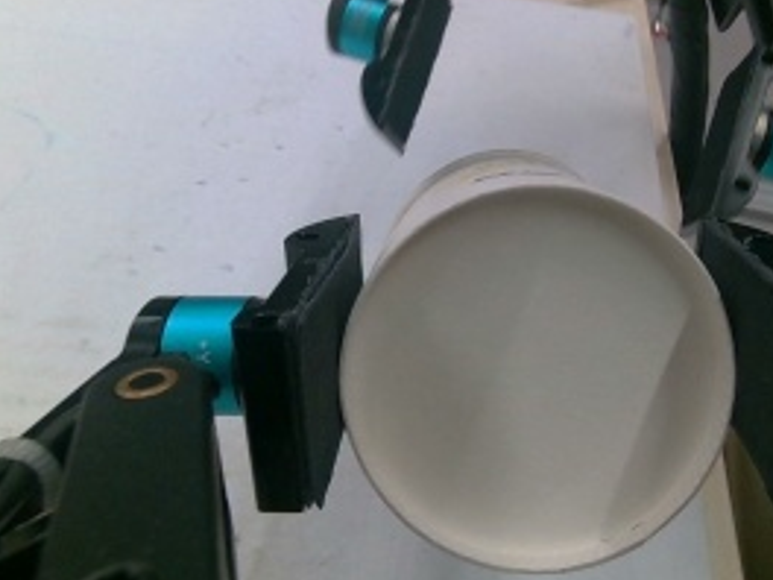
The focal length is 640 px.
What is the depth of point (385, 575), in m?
0.194
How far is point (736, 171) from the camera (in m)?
0.139
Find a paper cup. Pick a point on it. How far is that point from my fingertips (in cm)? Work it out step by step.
Where the fingertips would meet: at (530, 292), depth ~ 11.2 cm
Paper cup: at (537, 361), depth ~ 8.5 cm
Ahead = object depth - fingertip depth = 8.5 - 11.2 = -2.7 cm
Right of the fingertips ~ -0.2 cm
Down from the fingertips ~ 0.8 cm
Straight-line distance = sqrt(ahead**2 + right**2 + down**2) = sqrt((-2.7)**2 + (-0.2)**2 + 0.8**2) = 2.8 cm
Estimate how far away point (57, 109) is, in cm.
32.4
